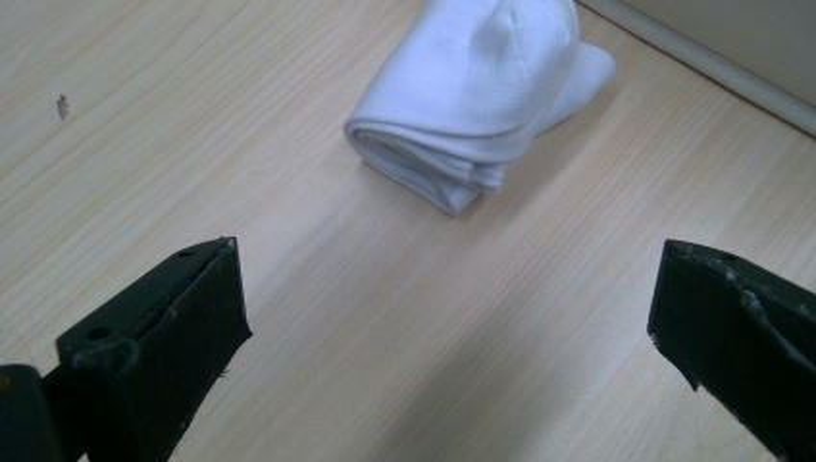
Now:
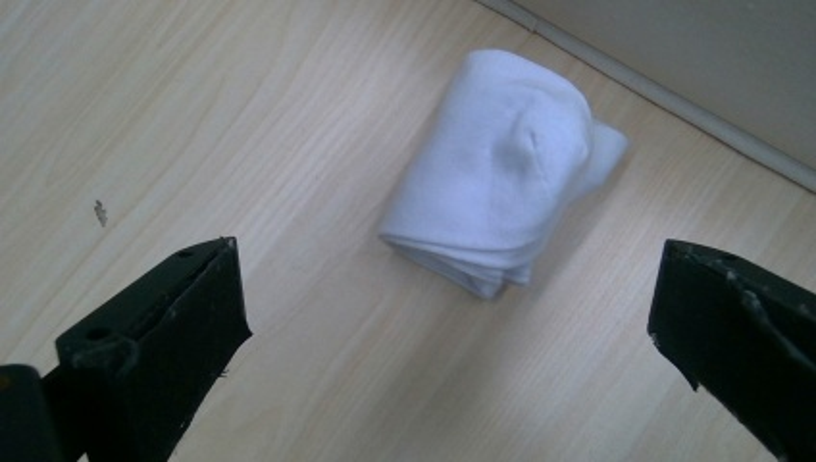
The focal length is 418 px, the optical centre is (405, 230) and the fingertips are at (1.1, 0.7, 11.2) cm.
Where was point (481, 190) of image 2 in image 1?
[456, 76]
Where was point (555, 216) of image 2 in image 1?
[532, 108]
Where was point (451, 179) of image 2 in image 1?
[426, 64]
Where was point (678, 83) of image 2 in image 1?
[670, 12]
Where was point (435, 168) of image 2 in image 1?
[412, 52]
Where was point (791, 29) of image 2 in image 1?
out of view
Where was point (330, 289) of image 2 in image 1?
[288, 196]
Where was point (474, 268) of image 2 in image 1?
[440, 158]
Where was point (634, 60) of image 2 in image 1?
out of view
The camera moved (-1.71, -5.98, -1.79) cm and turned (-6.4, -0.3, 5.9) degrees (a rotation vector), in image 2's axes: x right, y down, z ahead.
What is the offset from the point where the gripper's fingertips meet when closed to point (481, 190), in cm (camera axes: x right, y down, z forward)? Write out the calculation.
Match in image 1: (456, 76)
Lens distortion: small
Corrected for the turn = (456, 76) rotated by (6.4, 0.3, -5.9) degrees = (441, 16)
Parallax in y = 16 - 190 = -174 px
Pixels from centre = 16 - 230 = -214 px
Depth = (focal length · move down - pixels from centre · move ahead) / parallax = (418 · (-5.98) - (-214) · (-1.79)) / (-174) = (-2499.64 - 383.06) / (-174) = -2882.7 / (-174) = 16.6 cm
Right of the camera = (x - centre x) · depth / focal length = (481 - 405) · 16.6 / 418 = 3.0 cm
Down from the camera = (y - centre y) · depth / focal length = (190 - 230) · 16.6 / 418 = -1.6 cm
From the fingertips = (right, down, depth) - fingertips = (3.0, -1.6, 16.6) - (1.1, 0.7, 11.2) = (1.9, -2.3, 5.4) cm
Would the fingertips close on that exact spot? no
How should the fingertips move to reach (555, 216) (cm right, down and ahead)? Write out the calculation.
Match in image 1: (532, 108)
Lens distortion: small
Corrected for the turn = (532, 108) rotated by (6.4, 0.3, -5.9) degrees = (524, 42)
Parallax in y = 42 - 216 = -174 px
Pixels from centre = 42 - 230 = -188 px
Depth = (focal length · move down - pixels from centre · move ahead) / parallax = (418 · (-5.98) - (-188) · (-1.79)) / (-174) = (-2499.64 - 336.52) / (-174) = -2836.16 / (-174) = 16.3 cm
Right of the camera = (x - centre x) · depth / focal length = (555 - 405) · 16.3 / 418 = 5.8 cm
Down from the camera = (y - centre y) · depth / focal length = (216 - 230) · 16.3 / 418 = -0.5 cm
From the fingertips = (right, down, depth) - fingertips = (5.8, -0.5, 16.3) - (1.1, 0.7, 11.2) = (4.7, -1.2, 5.1) cm
Would the fingertips close on that exact spot? no
